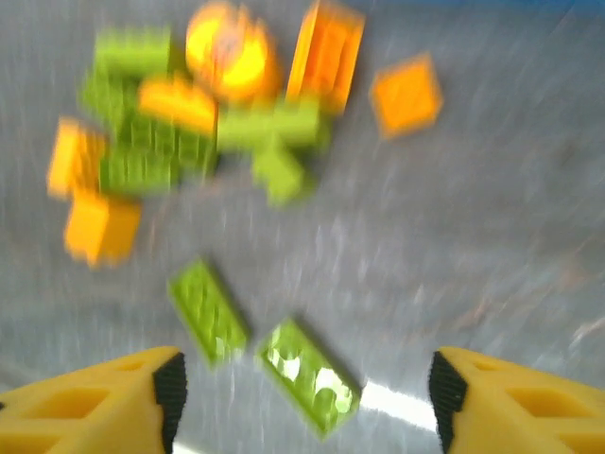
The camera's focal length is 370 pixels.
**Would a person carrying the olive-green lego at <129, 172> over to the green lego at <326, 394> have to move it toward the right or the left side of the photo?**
right

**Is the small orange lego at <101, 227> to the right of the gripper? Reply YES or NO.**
NO

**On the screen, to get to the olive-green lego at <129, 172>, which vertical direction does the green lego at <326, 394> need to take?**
up

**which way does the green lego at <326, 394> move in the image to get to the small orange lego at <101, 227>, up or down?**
up

